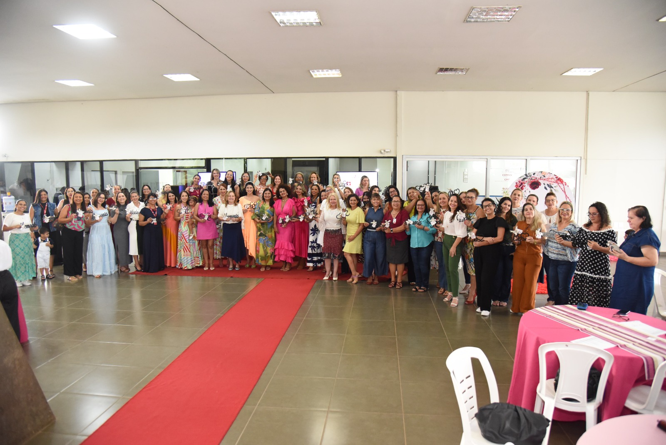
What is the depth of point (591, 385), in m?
2.422
